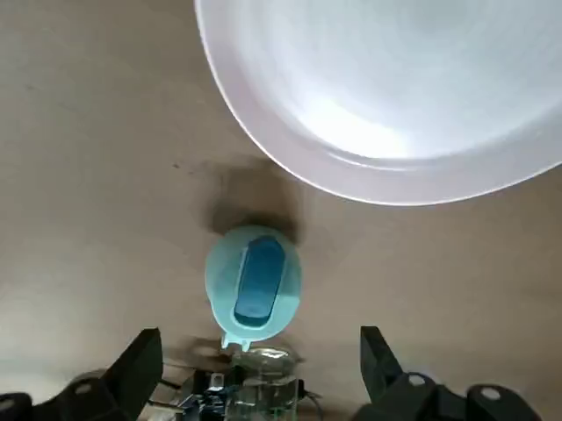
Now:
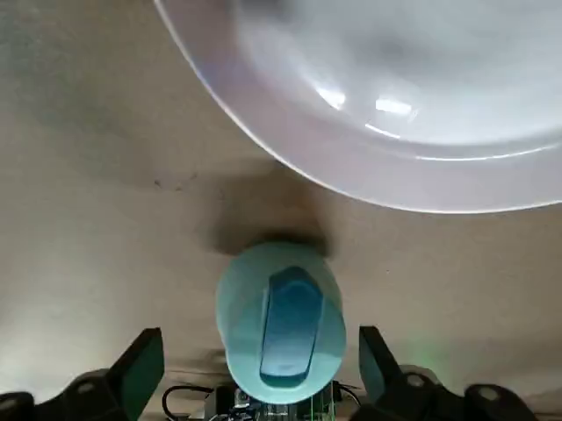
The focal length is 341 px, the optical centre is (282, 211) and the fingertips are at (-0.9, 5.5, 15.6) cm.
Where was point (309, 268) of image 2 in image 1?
[278, 239]
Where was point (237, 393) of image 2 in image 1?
[212, 377]
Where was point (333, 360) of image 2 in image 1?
[288, 309]
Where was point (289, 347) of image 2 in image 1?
[258, 292]
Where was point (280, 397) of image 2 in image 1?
[248, 334]
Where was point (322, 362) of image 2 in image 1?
[281, 310]
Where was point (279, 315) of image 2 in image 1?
[253, 267]
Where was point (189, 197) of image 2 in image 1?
[196, 180]
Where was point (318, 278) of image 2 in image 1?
[283, 247]
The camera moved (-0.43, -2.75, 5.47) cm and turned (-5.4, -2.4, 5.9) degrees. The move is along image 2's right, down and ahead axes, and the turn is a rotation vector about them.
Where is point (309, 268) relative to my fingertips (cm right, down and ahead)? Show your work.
In image 1: (278, 239)
Lens distortion: small
Without the rotation = (278, 239) rotated by (5.4, 2.4, -5.9) degrees = (294, 206)
Disparity in y = 206 - 268 = -62 px
Pixels from centre = 206 - 211 = -5 px
Depth = (focal length · move down - pixels from centre · move ahead) / disparity = (341 · (-2.75) - (-5) · 5.47) / (-62) = (-937.75 - (-27.35)) / (-62) = -910.4 / (-62) = 14.7 cm
Right of the camera = (x - centre x) · depth / focal length = (309 - 282) · 14.7 / 341 = 1.2 cm
Down from the camera = (y - centre y) · depth / focal length = (268 - 211) · 14.7 / 341 = 2.5 cm
From the fingertips = (right, down, depth) - fingertips = (1.2, 2.5, 14.7) - (-0.9, 5.5, 15.6) = (2.1, -3.0, -0.9) cm
If I closed now, would that point be between the fingertips? no
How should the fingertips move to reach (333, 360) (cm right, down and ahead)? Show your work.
In image 1: (288, 309)
Lens distortion: small
Without the rotation = (288, 309) rotated by (5.4, 2.4, -5.9) degrees = (310, 273)
Disparity in y = 273 - 360 = -87 px
Pixels from centre = 273 - 211 = 62 px
Depth = (focal length · move down - pixels from centre · move ahead) / disparity = (341 · (-2.75) - 62 · 5.47) / (-87) = (-937.75 - 339.14) / (-87) = -1276.89 / (-87) = 14.7 cm
Right of the camera = (x - centre x) · depth / focal length = (333 - 282) · 14.7 / 341 = 2.2 cm
Down from the camera = (y - centre y) · depth / focal length = (360 - 211) · 14.7 / 341 = 6.4 cm
From the fingertips = (right, down, depth) - fingertips = (2.2, 6.4, 14.7) - (-0.9, 5.5, 15.6) = (3.1, 0.9, -0.9) cm
If I closed now, would that point be between the fingertips? maybe
